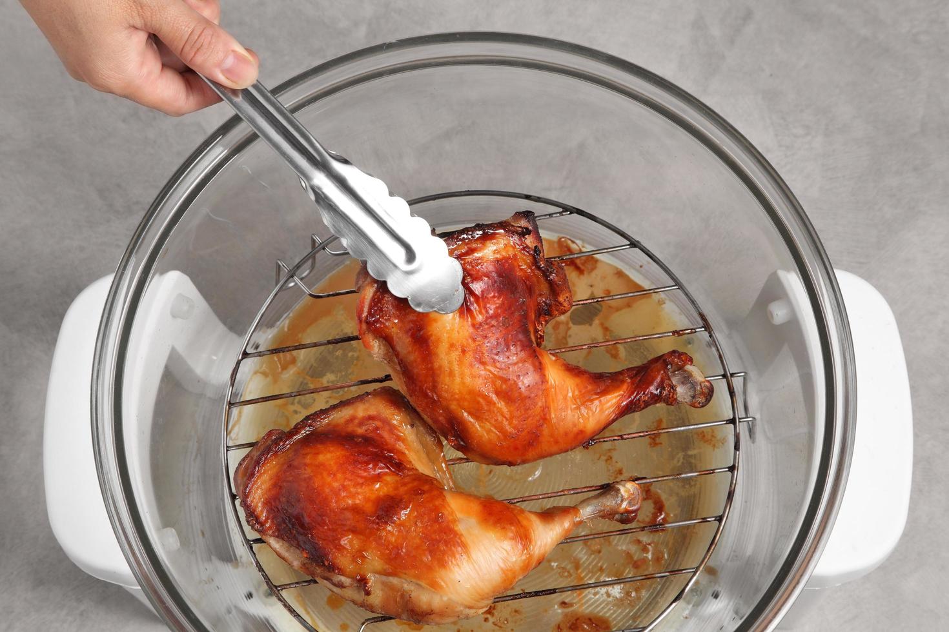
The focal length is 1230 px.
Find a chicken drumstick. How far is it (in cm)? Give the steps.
Position in the image: (397, 513)
Endpoints: (234, 473), (627, 521)
Size in the image = sqrt((627 - 234)^2 + (521 - 473)^2) = 396 px
True size: about 18.7 cm
Distance = focal length * true size / size in the image = 1230 * 18.7 / 396 = 58.1 cm
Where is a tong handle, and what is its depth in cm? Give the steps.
Position in the image: (320, 173)
Endpoints: (202, 76), (411, 267)
Size in the image = sqrt((411 - 202)^2 + (267 - 76)^2) = 283 px
True size: about 12.2 cm
Distance = focal length * true size / size in the image = 1230 * 12.2 / 283 = 53.0 cm
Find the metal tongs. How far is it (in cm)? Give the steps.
Position in the image: (357, 207)
Endpoints: (204, 78), (456, 307)
Size in the image = sqrt((456 - 204)^2 + (307 - 78)^2) = 341 px
True size: about 14.8 cm
Distance = focal length * true size / size in the image = 1230 * 14.8 / 341 = 53.4 cm
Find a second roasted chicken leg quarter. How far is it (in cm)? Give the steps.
Position in the image: (506, 355)
Endpoints: (361, 298), (700, 405)
Size in the image = sqrt((700 - 361)^2 + (405 - 298)^2) = 355 px
True size: about 17.1 cm
Distance = focal length * true size / size in the image = 1230 * 17.1 / 355 = 59.2 cm
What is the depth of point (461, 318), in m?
0.583
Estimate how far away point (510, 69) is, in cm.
66.8
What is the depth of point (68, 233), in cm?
82.3
